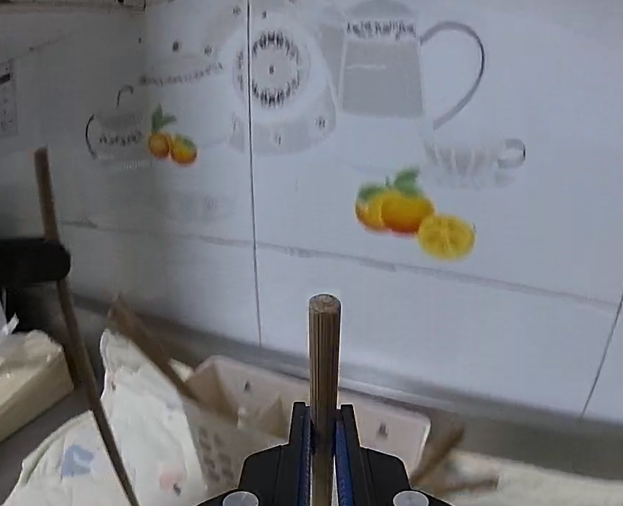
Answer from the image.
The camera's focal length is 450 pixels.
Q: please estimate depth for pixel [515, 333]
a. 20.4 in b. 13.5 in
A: b
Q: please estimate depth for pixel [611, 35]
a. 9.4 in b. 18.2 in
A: a
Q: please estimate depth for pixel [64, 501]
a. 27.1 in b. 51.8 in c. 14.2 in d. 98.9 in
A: c
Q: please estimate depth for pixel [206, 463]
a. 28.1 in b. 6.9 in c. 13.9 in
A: c
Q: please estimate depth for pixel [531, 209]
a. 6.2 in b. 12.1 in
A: b
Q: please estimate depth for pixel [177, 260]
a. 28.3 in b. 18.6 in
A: b
